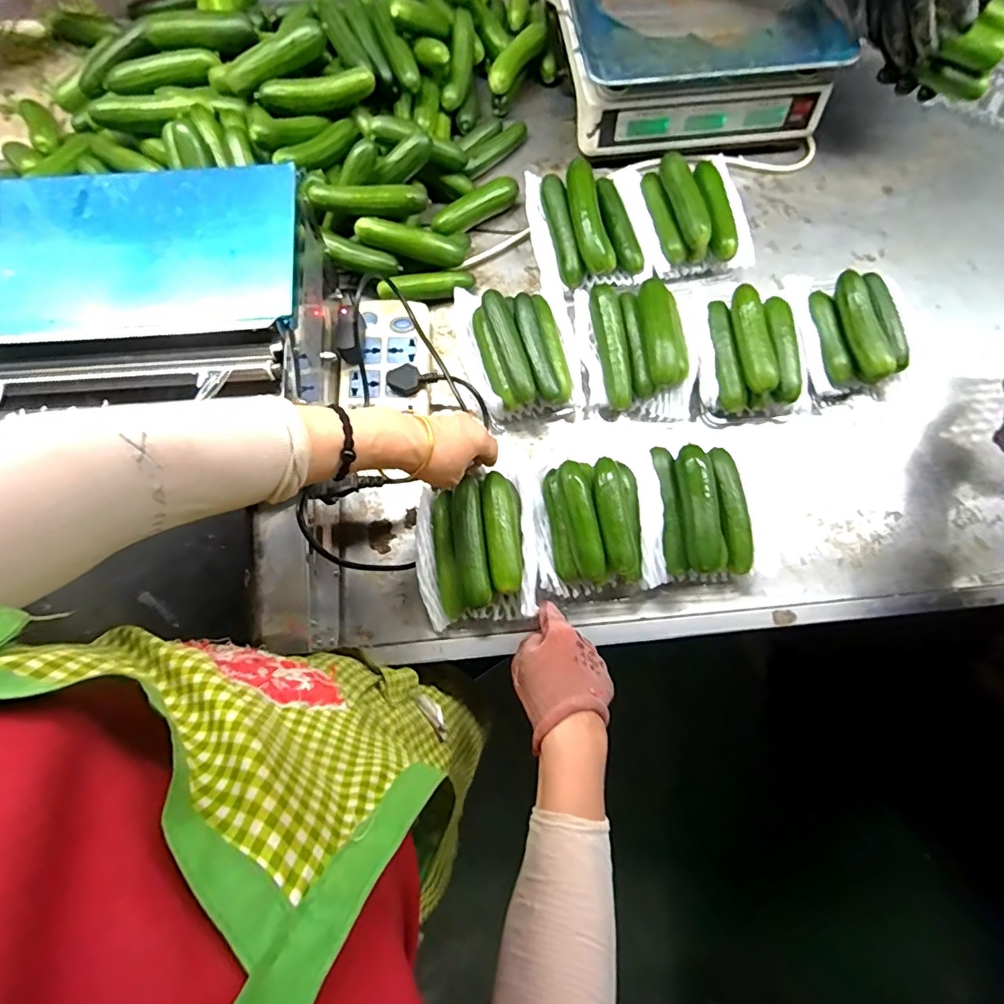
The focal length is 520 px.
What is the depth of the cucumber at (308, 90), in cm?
59.3
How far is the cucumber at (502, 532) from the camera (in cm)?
51.3
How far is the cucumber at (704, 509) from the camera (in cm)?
51.6
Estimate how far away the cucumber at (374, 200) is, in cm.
58.2
